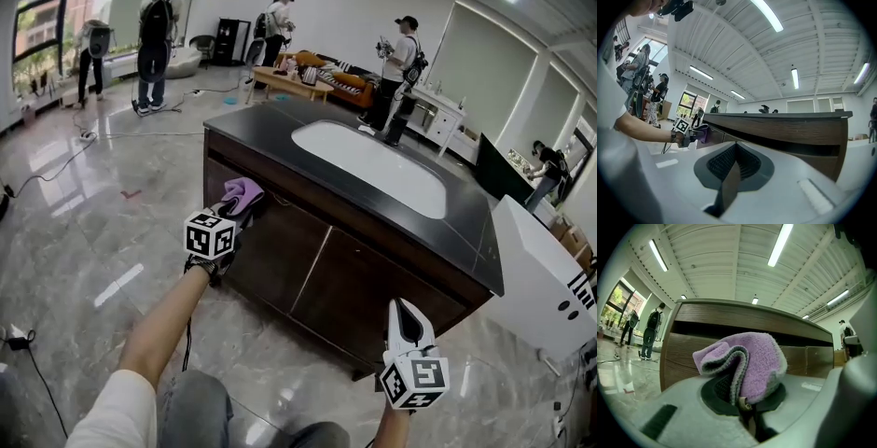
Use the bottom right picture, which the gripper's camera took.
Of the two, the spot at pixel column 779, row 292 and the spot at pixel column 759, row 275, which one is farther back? The spot at pixel column 779, row 292.
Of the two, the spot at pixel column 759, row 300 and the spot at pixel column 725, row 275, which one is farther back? The spot at pixel column 759, row 300.
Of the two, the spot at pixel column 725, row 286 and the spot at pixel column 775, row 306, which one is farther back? The spot at pixel column 775, row 306.
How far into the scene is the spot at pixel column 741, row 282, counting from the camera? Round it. 2.0 meters.
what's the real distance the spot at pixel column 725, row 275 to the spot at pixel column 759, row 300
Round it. 1.8 meters.
